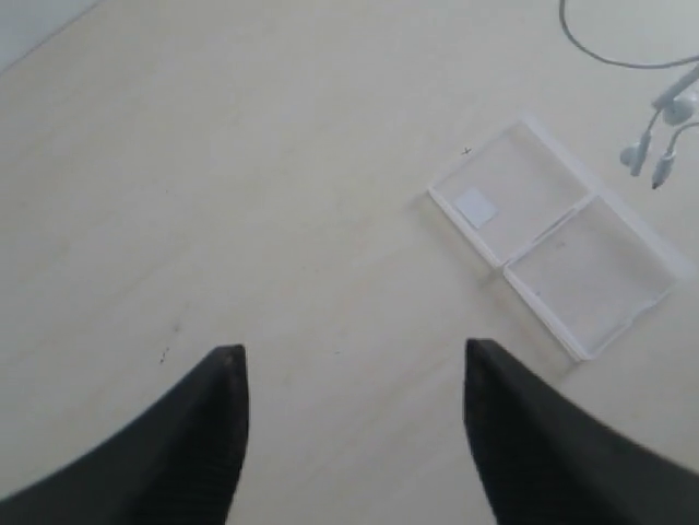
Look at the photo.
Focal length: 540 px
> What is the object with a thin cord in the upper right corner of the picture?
White wired earbuds
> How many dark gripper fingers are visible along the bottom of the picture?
There are two dark gripper fingers.
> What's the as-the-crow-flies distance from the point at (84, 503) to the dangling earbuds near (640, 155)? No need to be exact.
50 cm
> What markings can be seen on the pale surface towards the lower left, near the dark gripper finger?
There are a few small dark specks on the surface there.
